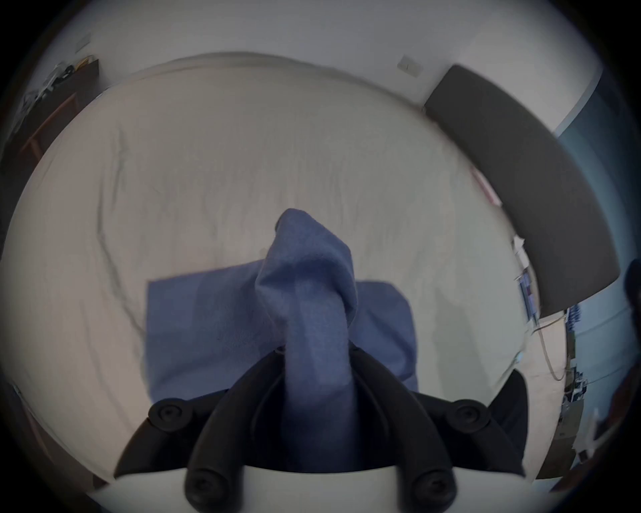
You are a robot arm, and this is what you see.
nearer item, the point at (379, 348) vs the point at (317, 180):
The point at (379, 348).
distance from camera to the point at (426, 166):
41.2 cm.
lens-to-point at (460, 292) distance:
25.6 cm.
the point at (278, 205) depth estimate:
21.1 cm.
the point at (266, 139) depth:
25.8 cm.
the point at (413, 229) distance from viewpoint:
27.2 cm.
